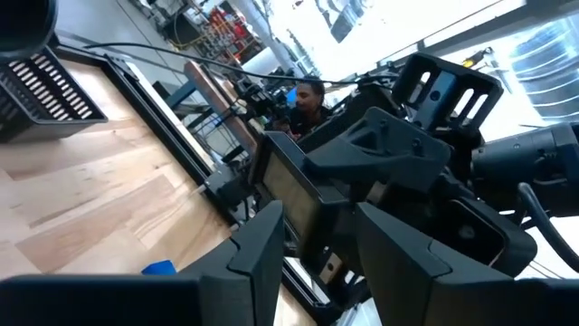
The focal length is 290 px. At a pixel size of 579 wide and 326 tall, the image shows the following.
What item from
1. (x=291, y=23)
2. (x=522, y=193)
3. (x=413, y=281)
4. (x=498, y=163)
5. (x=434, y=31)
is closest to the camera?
(x=413, y=281)

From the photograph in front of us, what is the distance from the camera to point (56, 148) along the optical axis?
0.337m

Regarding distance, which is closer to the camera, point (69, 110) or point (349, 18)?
point (69, 110)

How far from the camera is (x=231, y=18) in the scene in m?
4.116

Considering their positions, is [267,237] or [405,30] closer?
[267,237]

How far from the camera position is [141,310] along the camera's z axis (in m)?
0.036

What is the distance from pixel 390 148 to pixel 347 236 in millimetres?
60

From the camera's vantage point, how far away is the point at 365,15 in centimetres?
366.8

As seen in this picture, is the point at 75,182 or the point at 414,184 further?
the point at 75,182

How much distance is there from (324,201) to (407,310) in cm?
6.5

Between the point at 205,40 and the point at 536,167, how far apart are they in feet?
14.969

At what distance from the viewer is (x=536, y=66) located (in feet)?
7.301

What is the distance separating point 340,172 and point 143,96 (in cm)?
60.4

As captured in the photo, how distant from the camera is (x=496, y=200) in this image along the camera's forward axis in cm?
22.1

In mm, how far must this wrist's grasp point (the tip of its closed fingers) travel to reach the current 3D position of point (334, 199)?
23

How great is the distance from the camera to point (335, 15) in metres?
3.831

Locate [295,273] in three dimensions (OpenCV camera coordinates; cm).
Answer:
(1.0, 25.8, 70.2)

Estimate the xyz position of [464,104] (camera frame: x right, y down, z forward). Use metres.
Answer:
(0.108, -0.038, 0.182)

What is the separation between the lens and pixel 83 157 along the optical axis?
368mm

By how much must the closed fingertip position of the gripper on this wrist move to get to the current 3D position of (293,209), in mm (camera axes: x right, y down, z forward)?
(-9, 3, 35)

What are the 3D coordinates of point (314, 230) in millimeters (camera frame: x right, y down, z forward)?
(10, 29, 133)

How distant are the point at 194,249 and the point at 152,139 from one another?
9.45 inches

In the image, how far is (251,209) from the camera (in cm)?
69.0

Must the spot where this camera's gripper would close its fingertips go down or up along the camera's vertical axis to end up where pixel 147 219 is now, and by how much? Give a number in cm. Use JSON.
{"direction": "down", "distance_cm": 5.5}

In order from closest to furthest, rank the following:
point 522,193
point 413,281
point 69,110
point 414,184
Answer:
point 413,281
point 414,184
point 522,193
point 69,110

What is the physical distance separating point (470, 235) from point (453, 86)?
3.58 inches

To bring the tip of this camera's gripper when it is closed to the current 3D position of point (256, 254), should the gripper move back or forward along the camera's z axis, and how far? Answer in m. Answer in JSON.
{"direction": "back", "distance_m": 0.043}
